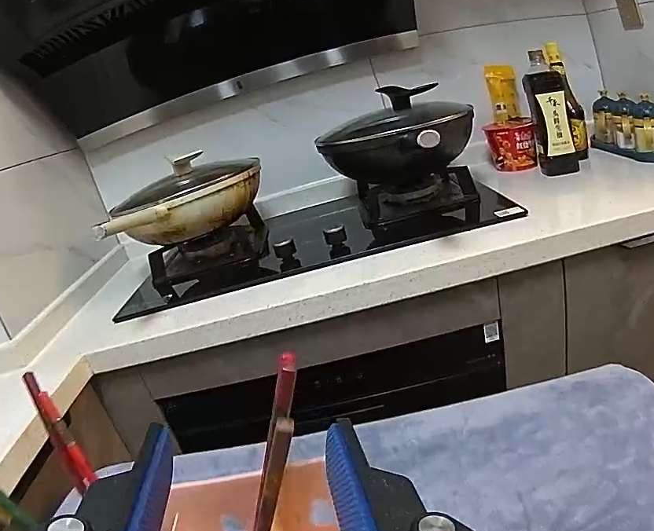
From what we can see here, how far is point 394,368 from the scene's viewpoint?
75.9 cm

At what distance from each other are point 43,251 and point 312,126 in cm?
70.4

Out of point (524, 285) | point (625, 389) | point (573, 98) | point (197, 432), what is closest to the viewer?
point (625, 389)

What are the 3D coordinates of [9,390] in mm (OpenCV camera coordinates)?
(-516, 198, 657)

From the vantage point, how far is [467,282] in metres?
0.707

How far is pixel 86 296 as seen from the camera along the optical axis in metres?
1.001

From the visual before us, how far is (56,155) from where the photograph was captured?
1035 mm

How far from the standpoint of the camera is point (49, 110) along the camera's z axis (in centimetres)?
104.3

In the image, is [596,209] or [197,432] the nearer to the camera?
[596,209]

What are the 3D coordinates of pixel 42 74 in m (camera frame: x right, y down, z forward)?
(-0.634, -0.468, 0.930)

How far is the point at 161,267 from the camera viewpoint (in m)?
0.934

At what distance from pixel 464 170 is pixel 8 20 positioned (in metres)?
0.949

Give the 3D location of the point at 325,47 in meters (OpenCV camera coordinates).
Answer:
(0.010, -0.513, 1.067)

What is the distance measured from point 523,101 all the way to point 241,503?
3.987ft

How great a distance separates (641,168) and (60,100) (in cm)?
132.6

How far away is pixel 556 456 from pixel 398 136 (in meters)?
0.580

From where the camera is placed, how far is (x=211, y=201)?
2.788 feet

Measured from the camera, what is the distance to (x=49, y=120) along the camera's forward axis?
1.036 m

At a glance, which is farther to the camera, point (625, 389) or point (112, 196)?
point (112, 196)

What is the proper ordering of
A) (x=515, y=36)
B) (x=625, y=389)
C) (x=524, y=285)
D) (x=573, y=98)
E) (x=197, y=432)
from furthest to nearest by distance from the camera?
(x=515, y=36) → (x=573, y=98) → (x=197, y=432) → (x=524, y=285) → (x=625, y=389)

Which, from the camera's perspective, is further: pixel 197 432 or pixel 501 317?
pixel 197 432

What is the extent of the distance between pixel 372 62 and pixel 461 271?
0.687m

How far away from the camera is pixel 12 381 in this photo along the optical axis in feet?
2.253
